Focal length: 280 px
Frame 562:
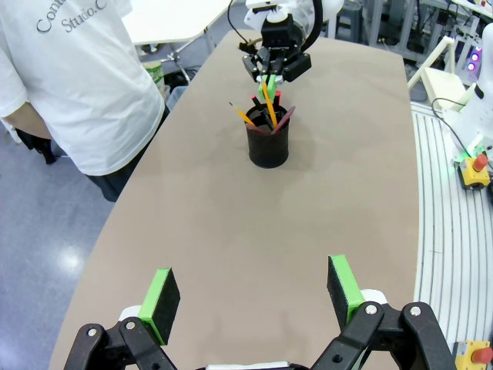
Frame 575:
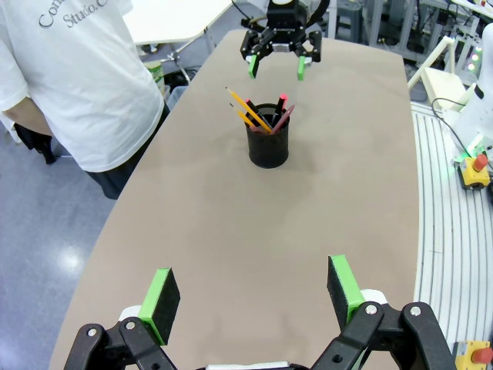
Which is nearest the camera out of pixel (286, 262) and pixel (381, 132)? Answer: Pixel (286, 262)
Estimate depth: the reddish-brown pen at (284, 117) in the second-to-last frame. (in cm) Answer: 47.8cm
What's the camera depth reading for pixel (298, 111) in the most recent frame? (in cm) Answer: 63.9cm
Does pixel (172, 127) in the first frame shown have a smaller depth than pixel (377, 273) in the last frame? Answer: No
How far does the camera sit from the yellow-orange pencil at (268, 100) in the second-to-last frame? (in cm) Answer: 45.2cm
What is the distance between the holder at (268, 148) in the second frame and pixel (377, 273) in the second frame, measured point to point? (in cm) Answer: 29.6cm
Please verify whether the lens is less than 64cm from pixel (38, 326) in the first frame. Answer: No
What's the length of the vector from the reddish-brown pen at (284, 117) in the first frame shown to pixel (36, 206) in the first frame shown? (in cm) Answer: 212.6cm
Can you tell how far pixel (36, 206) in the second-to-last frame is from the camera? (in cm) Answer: 172.8cm
